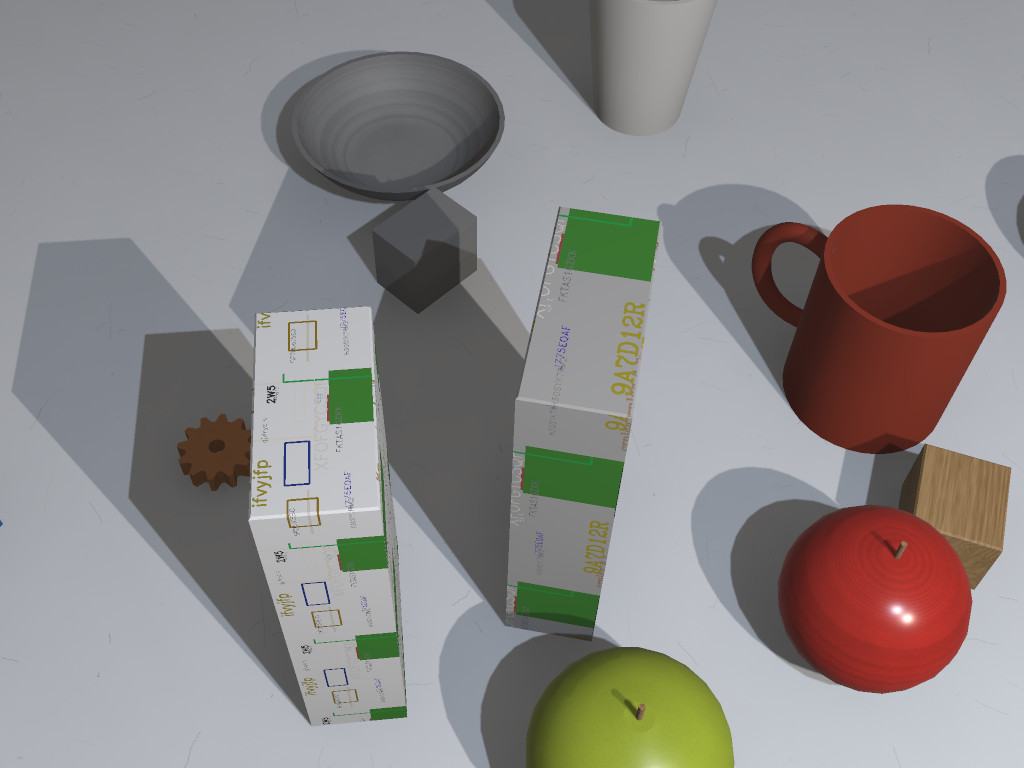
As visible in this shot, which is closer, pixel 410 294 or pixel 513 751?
pixel 513 751

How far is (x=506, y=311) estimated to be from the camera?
25.30 inches

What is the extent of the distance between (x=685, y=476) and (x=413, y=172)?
0.835 ft

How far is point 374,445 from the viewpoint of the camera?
0.378 m

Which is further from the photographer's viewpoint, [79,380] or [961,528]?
[79,380]

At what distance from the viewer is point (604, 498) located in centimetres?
43.0

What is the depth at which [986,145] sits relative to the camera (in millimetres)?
733

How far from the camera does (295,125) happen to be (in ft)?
2.236

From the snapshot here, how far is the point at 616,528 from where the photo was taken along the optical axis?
56.2 centimetres

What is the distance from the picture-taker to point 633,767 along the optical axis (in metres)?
0.421

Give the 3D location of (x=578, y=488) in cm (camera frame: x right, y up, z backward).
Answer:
(2.4, -3.8, -42.7)

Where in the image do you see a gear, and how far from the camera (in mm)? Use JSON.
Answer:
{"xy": [206, 447], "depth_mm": 572}

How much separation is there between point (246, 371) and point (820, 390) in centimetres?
29.3

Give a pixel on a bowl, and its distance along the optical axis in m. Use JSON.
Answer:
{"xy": [398, 124], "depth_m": 0.726}

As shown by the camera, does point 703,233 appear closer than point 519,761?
No

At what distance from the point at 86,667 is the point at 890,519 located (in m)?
0.351

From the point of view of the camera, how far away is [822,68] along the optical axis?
775mm

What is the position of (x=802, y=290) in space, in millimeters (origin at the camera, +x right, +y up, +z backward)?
(162, 52, -657)

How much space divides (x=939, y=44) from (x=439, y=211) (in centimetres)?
39.1
